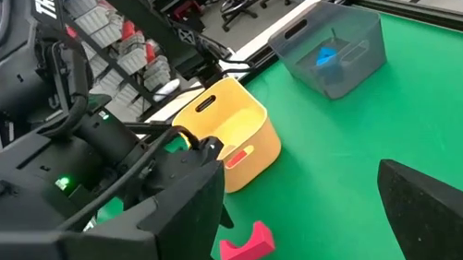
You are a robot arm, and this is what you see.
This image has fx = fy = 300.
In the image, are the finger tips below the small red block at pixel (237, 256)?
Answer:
no
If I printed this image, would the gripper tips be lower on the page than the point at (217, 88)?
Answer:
yes
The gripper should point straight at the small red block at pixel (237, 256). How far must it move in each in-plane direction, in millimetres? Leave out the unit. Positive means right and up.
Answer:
-50, -226
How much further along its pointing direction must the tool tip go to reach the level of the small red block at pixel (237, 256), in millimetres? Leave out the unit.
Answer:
181
